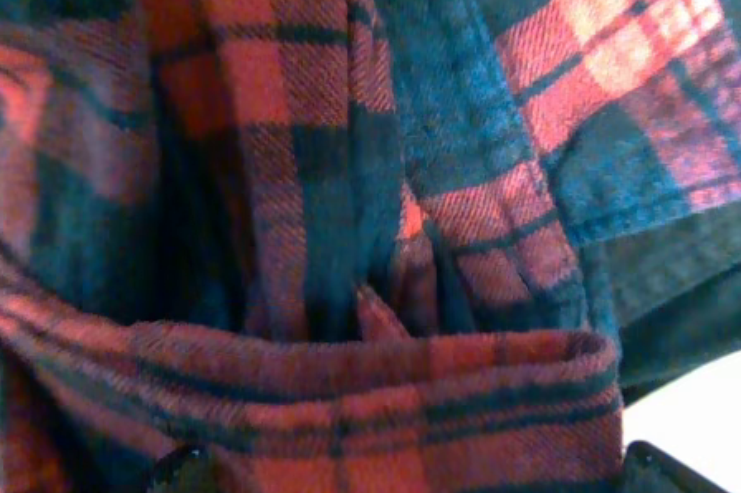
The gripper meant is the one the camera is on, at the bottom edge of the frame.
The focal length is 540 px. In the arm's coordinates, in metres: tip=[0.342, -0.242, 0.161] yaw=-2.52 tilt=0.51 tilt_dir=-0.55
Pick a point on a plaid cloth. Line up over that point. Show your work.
Plaid cloth: pixel (351, 326)
Where the gripper would land: (399, 470)
Offset right in the image ≈ -0.011 m
Offset up in the image ≈ 0.024 m
Image right, in the arm's axes = (cos(yaw), sin(yaw)) = (cos(-2.52), sin(-2.52)) = (-0.813, -0.582)
Image up, in the arm's axes = (-sin(yaw), cos(yaw)) = (0.582, -0.813)
Move = offset right × image right + offset up × image up = -0.011 × (-0.813, -0.582) + 0.024 × (0.582, -0.813) = (0.023, -0.013) m
New position = tip + move = (0.342, -0.242) + (0.023, -0.013) = (0.365, -0.255) m
Length of the move = √(0.023² + (-0.013)²) = 0.026 m
Lined up before the move (within 0.02 m)? 0.026 ≥ 0.02, so no
